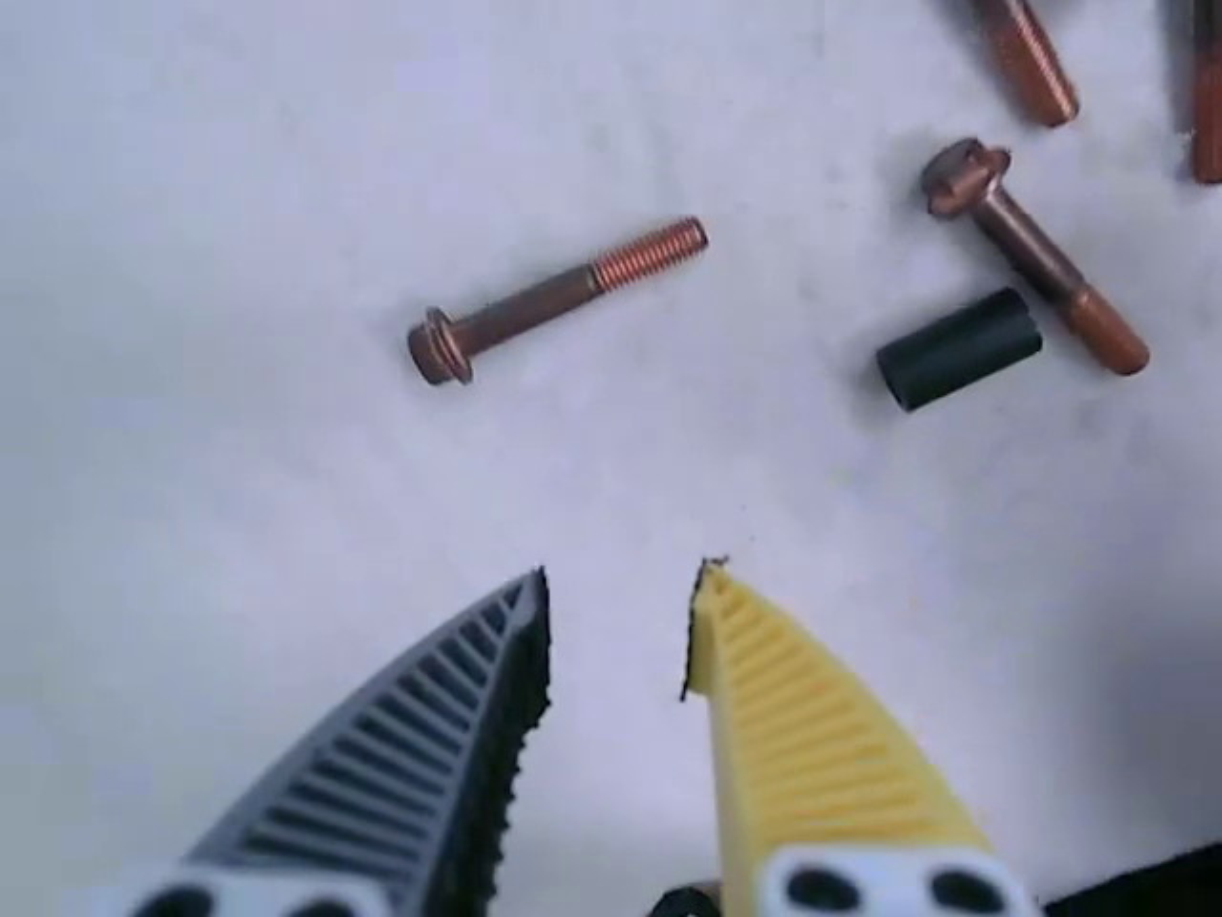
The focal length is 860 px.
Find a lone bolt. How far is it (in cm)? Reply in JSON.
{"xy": [554, 300], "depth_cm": 21.7}
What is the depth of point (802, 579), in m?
0.243
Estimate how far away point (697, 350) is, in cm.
22.4
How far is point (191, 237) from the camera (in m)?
0.224
